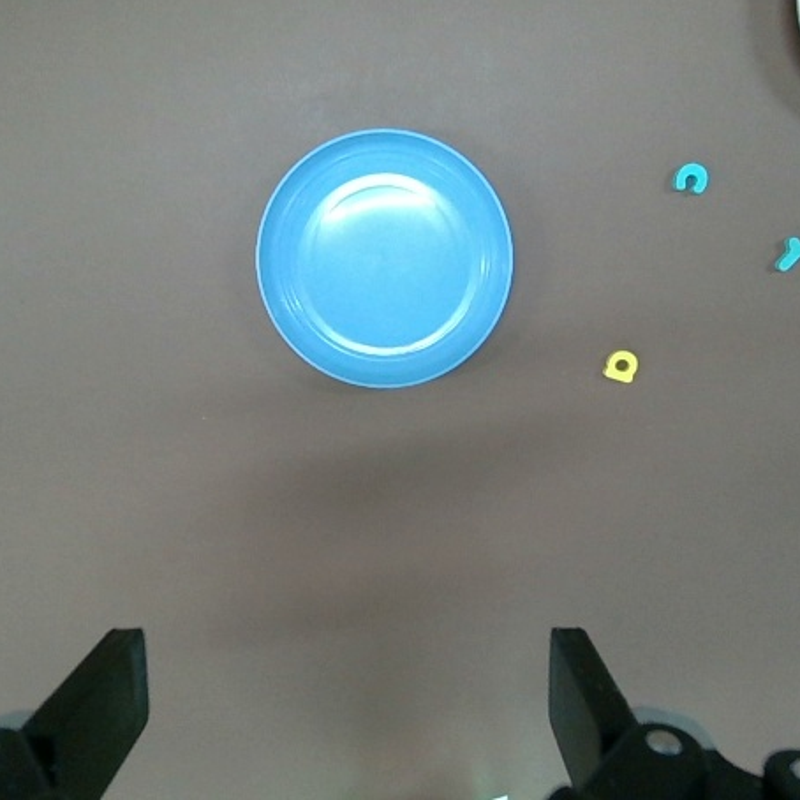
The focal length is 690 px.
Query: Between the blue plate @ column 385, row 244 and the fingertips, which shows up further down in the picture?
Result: the fingertips
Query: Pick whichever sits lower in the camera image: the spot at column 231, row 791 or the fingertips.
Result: the spot at column 231, row 791
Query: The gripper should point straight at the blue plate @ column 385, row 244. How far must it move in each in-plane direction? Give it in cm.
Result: 0.3 to the right, then 14.0 up
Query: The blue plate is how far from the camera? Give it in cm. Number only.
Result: 54.0
